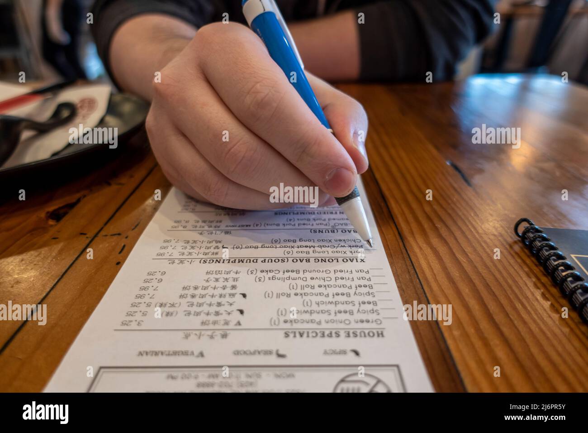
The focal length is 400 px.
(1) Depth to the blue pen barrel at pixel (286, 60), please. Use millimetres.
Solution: 170 millimetres
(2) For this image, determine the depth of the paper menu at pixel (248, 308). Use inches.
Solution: 5.4 inches
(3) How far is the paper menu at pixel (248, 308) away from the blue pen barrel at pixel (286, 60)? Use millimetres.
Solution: 103 millimetres
